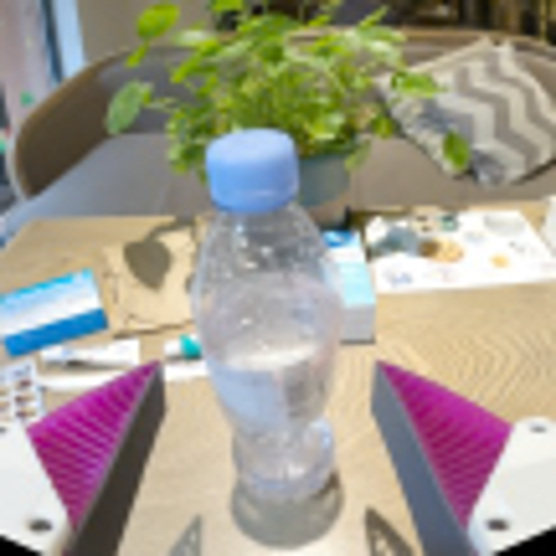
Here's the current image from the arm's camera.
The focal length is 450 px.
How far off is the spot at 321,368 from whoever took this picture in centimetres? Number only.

18.8

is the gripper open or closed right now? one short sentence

the gripper is open.

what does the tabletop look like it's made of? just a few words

light wood, by the look of it

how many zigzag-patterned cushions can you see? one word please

one

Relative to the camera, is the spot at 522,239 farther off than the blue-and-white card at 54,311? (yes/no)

Yes

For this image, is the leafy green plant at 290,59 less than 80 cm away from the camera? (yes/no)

Yes

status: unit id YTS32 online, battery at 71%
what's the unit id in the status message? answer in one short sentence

the unit id is YTS32.

